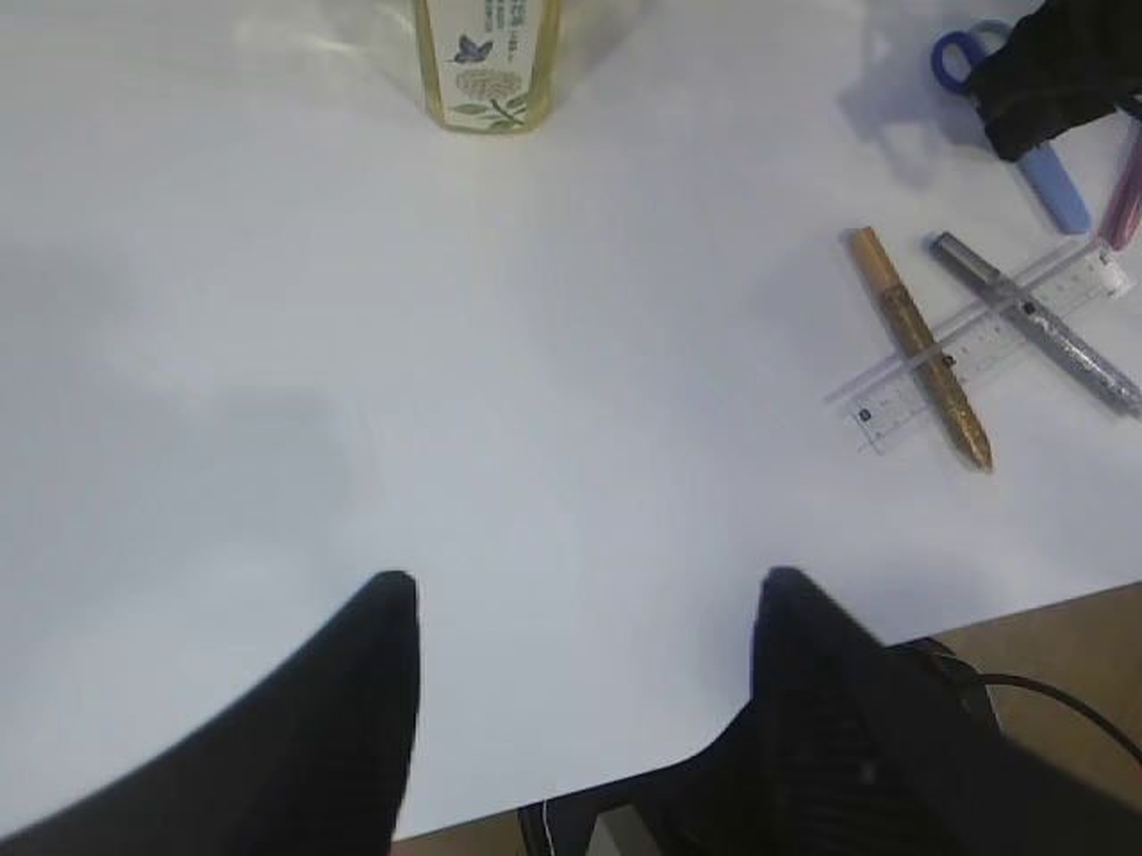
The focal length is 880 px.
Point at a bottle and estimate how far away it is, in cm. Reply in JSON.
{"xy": [486, 63], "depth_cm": 36.1}
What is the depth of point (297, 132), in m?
0.415
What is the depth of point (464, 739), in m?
0.372
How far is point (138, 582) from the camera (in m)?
0.370
